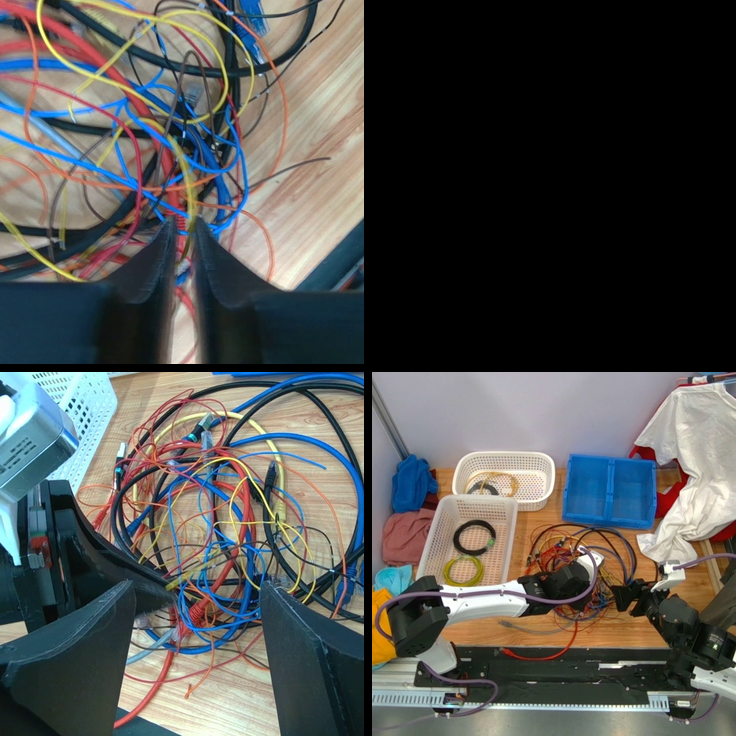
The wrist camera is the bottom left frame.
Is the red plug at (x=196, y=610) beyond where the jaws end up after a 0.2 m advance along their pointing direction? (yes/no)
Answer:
no
